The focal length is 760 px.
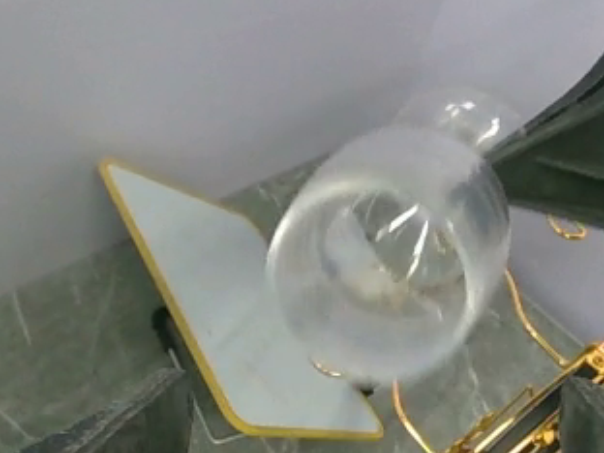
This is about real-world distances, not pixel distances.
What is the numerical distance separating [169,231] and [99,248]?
14.3 centimetres

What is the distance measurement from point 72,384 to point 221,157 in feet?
0.94

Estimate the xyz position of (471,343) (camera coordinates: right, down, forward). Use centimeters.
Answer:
(19.0, 13.1, 82.8)

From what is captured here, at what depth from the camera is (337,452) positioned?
0.69 metres

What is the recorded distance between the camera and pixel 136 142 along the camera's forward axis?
28.42 inches

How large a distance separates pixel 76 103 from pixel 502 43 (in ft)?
1.57

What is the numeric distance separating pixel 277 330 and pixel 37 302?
0.753 ft

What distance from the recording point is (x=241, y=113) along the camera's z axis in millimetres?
806

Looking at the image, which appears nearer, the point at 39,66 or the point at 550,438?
the point at 550,438

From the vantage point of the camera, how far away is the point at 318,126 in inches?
36.48

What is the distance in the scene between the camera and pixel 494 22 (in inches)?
34.07

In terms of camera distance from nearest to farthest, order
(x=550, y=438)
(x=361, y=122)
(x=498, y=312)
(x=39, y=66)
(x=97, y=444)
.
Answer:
(x=97, y=444), (x=550, y=438), (x=39, y=66), (x=498, y=312), (x=361, y=122)

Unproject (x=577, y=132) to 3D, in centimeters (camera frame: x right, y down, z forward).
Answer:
(12.5, -4.2, 33.6)

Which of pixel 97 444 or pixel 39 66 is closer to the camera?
pixel 97 444

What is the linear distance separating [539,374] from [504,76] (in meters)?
0.35

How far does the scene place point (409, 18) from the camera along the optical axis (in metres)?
0.89

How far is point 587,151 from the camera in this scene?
33.7 centimetres

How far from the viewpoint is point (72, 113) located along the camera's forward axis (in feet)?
2.11

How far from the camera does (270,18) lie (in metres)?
0.74

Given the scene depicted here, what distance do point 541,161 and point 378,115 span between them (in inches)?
26.62

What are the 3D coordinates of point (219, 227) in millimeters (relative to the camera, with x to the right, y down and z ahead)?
(-80, 2, 771)

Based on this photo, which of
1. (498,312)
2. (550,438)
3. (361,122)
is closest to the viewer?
(550,438)
